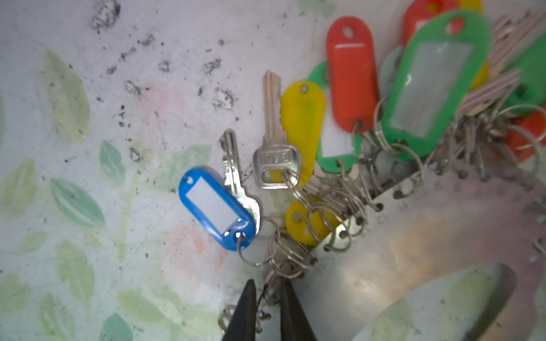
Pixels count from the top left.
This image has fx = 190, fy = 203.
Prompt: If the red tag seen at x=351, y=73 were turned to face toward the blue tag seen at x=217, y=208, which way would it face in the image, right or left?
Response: left

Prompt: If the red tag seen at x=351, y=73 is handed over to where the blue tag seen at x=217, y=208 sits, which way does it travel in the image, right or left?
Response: left

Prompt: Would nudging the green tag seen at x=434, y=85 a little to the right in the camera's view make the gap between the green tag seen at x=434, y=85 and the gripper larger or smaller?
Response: larger

